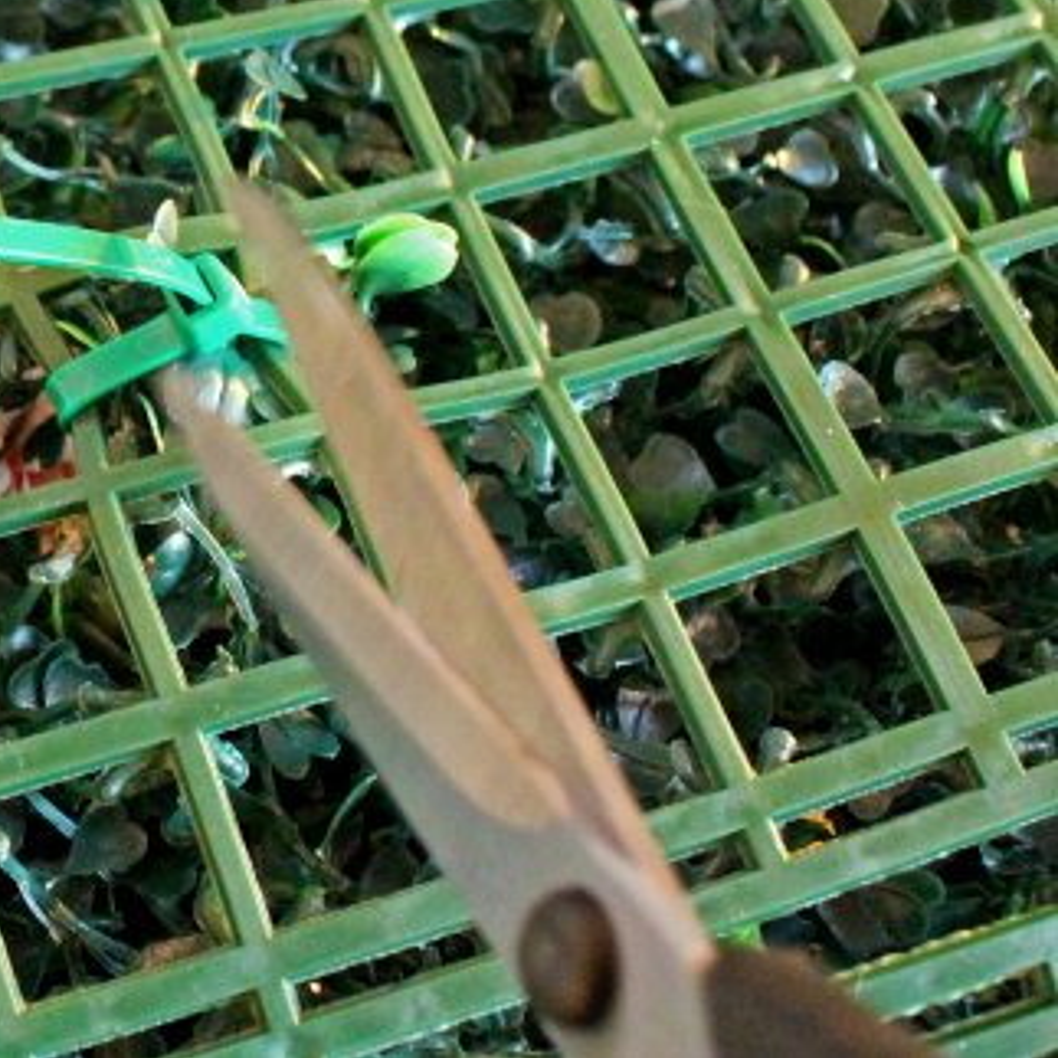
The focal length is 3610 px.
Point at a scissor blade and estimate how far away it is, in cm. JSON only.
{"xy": [437, 535], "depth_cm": 28.0}
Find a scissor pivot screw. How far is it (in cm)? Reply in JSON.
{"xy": [568, 958], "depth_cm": 25.8}
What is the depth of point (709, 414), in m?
0.353
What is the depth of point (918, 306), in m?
0.352
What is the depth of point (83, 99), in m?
0.370
